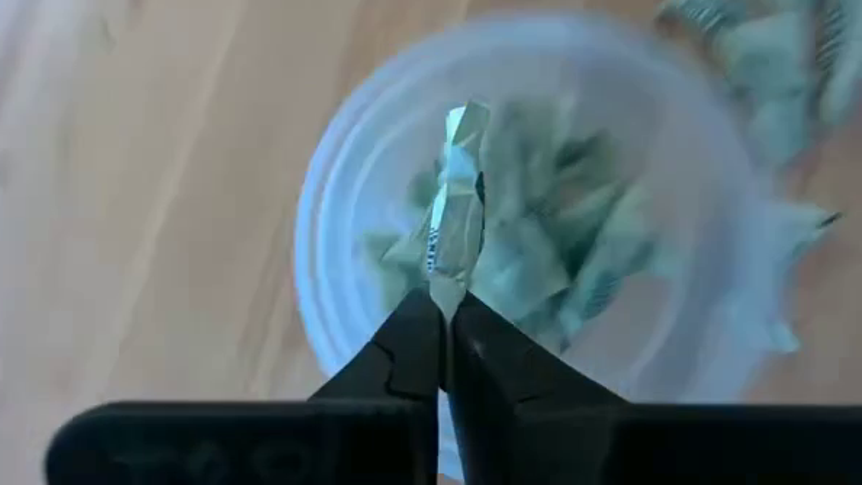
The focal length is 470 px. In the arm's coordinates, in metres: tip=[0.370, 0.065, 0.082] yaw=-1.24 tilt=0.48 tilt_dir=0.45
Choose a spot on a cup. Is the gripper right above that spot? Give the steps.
Cup: pixel (340, 195)
Spot straight below the gripper: (439, 300)
Offset right in the picture ≈ -0.040 m
Offset up in the picture ≈ 0.043 m
Picture right, in the arm's axes = (cos(yaw), sin(yaw)) = (cos(-1.24), sin(-1.24)) = (0.325, -0.946)
Picture up, in the arm's axes = (-sin(yaw), cos(yaw)) = (0.946, 0.325)
Move = offset right × picture right + offset up × picture up = -0.040 × (0.325, -0.946) + 0.043 × (0.946, 0.325) = (0.028, 0.052) m
New position = tip + move = (0.370, 0.065) + (0.028, 0.052) = (0.398, 0.117) m
Length of the move = √(0.028² + 0.052²) = 0.059 m
Lined up (within 0.02 m)? 0.059 ≥ 0.02, so no
